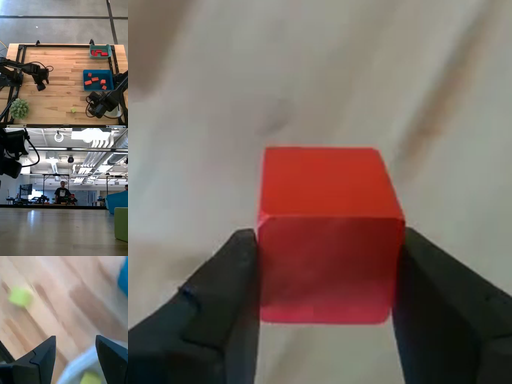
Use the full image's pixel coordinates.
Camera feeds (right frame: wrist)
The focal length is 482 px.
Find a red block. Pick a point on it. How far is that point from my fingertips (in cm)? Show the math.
Where the fingertips would meet: pixel (325, 256), depth ≈ 11.0 cm
Red block: pixel (326, 230), depth ≈ 9.1 cm
Forward = object depth - fingertip depth = 9.1 - 11.0 = -1.9 cm
Right of the fingertips ≈ -0.2 cm
Down from the fingertips ≈ -0.8 cm
Straight-line distance = sqrt(forward^2 + right^2 + down^2) = sqrt((-1.9)^2 + (-0.2)^2 + (-0.8)^2) = 2.1 cm
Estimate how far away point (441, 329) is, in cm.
7.4
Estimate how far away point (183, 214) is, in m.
0.137
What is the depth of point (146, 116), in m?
0.121
